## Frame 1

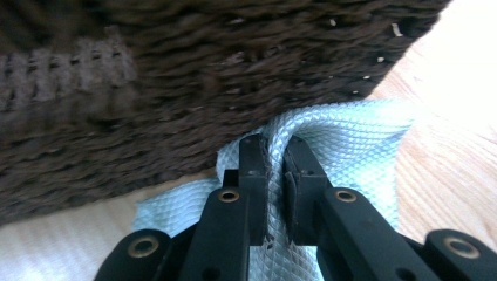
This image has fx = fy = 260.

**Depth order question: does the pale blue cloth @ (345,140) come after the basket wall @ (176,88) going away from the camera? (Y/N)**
Y

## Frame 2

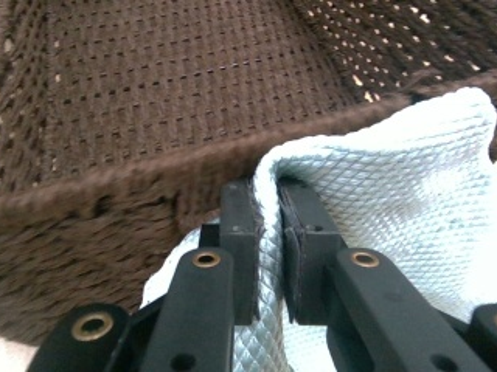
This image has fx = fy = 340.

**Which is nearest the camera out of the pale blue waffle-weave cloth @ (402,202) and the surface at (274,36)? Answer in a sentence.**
When the pale blue waffle-weave cloth @ (402,202) and the surface at (274,36) are compared by distance to the camera, the closer is the pale blue waffle-weave cloth @ (402,202).

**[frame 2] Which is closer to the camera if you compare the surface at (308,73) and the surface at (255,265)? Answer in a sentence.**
The surface at (308,73) and the surface at (255,265) differ in depth, and the closer of them is the surface at (255,265).

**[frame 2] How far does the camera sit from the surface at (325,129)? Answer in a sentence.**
The surface at (325,129) lies at roughly 3.8 inches from the camera.

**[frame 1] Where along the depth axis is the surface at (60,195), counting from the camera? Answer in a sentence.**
The surface at (60,195) lies at roughly 4.2 inches from the camera.

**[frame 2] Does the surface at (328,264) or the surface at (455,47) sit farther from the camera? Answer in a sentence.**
Seen from the camera, of the surface at (328,264) and the surface at (455,47) the further one is the surface at (455,47).

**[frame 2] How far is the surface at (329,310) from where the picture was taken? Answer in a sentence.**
The camera sees the surface at (329,310) at a depth of 2.9 inches.

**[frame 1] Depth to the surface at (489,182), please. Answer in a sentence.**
The z-distance from the camera to the surface at (489,182) is 5.5 inches.

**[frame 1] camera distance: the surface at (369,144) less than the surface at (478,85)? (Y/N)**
Y

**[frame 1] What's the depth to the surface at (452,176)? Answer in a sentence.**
The camera is separated from the surface at (452,176) by 5.5 inches.

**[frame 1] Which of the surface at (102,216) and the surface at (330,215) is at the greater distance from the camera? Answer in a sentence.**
From the camera's viewpoint, the farther of the surface at (102,216) and the surface at (330,215) is the surface at (102,216).

